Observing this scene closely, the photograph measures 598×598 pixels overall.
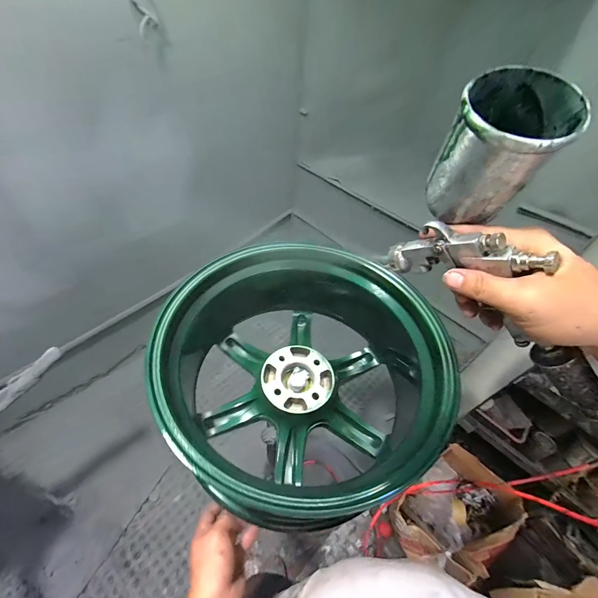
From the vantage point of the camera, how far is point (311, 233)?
1817 millimetres

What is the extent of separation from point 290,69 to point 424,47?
0.613 metres

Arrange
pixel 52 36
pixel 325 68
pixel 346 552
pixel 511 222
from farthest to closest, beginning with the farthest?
1. pixel 325 68
2. pixel 346 552
3. pixel 511 222
4. pixel 52 36

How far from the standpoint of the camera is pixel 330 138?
5.058ft

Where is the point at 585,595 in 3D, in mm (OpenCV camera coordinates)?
(1048, 1088, 1120)

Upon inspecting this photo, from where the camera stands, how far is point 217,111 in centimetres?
95.8

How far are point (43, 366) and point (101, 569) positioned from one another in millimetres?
952

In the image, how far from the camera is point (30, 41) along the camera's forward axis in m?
0.757

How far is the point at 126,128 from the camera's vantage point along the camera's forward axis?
937 millimetres

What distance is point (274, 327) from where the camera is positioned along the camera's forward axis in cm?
204.2

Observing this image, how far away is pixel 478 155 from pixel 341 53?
1.450m

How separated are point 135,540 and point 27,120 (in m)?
1.492

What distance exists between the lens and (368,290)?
0.612 metres

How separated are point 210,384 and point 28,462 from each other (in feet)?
2.911

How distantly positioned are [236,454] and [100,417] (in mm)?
787

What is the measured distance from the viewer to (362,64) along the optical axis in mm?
1287

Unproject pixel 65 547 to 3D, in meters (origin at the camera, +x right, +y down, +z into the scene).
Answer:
(-0.911, 0.967, 1.150)

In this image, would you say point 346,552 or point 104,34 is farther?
point 346,552

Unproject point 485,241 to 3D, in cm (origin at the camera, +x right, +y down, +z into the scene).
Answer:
(14.7, -4.5, 24.2)

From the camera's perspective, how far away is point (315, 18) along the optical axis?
49.61 inches

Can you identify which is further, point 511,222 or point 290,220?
point 290,220

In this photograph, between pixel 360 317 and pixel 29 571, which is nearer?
pixel 360 317

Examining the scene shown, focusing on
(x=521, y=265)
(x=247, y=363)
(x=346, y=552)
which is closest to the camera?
(x=521, y=265)
